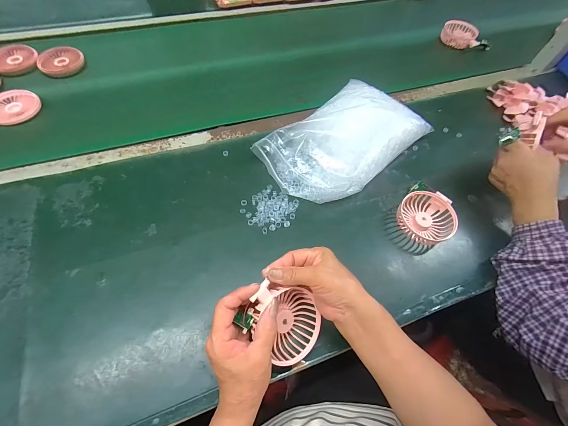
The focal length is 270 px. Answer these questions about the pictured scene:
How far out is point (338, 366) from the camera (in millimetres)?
520

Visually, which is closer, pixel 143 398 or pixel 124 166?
pixel 143 398

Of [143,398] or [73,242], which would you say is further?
[73,242]

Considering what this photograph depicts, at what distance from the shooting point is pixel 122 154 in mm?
478

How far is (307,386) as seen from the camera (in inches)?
20.30

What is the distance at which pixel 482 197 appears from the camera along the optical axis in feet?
1.661

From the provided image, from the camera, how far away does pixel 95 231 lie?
398 mm

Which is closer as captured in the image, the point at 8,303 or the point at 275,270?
the point at 275,270

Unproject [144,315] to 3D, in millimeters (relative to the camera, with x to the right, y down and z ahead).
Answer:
(-181, 134, 349)

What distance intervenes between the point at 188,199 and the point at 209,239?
81 millimetres

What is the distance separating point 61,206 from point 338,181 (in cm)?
44.1

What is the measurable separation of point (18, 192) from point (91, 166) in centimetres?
10.7

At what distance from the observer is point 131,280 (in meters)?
0.367

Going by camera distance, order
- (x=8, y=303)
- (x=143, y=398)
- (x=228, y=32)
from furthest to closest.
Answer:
(x=228, y=32), (x=8, y=303), (x=143, y=398)

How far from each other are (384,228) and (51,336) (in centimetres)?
48.7

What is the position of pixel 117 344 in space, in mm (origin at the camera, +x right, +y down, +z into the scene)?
(-206, 164, 331)

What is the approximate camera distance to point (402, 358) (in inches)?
11.49

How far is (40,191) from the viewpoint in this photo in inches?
16.65

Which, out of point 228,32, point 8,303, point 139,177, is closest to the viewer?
point 8,303

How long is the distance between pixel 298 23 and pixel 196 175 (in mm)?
583

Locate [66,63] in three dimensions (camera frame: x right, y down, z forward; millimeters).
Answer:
(-489, -337, 601)

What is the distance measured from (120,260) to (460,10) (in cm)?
111.2

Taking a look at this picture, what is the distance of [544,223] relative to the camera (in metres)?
0.394
